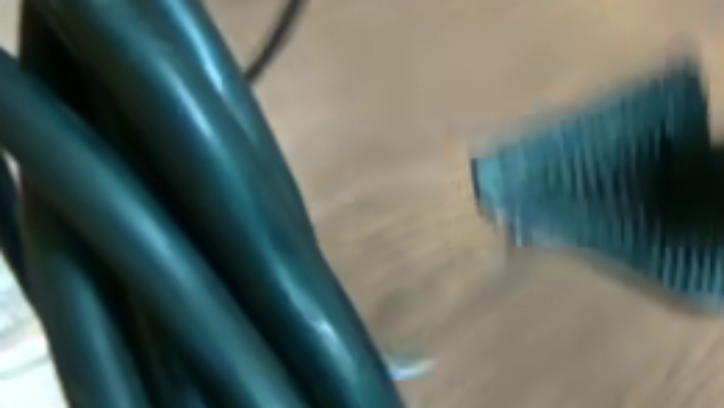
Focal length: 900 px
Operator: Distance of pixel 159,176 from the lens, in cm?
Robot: I'd estimate 7 centimeters.
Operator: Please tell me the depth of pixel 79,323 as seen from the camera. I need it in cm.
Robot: The depth is 7 centimeters.
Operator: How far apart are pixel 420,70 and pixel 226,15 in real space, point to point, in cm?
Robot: About 11 centimeters.
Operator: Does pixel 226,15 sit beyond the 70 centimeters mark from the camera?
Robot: no
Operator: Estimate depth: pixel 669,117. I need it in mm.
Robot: 229 millimeters, roughly.
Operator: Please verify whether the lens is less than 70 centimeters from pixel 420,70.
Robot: yes
